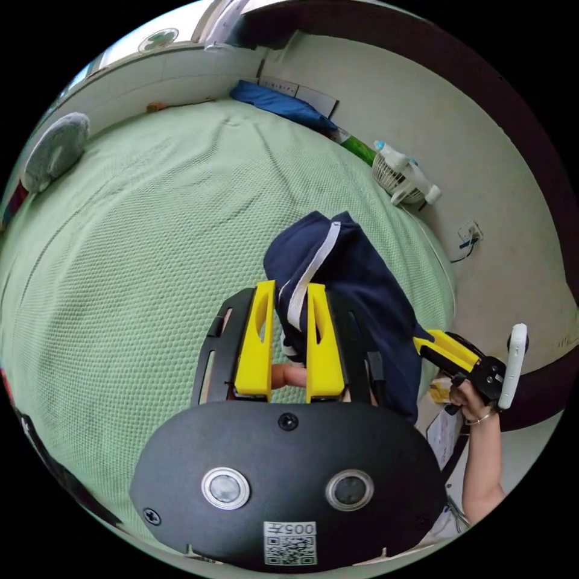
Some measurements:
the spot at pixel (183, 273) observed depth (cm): 20.3
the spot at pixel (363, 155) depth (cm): 62.0
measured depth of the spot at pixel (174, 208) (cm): 23.3
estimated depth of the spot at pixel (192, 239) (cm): 22.3
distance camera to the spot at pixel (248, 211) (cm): 27.2
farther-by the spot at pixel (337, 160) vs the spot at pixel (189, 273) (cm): 28.8
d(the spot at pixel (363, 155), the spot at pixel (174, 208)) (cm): 86.4
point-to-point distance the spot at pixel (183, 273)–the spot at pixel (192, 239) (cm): 5.9
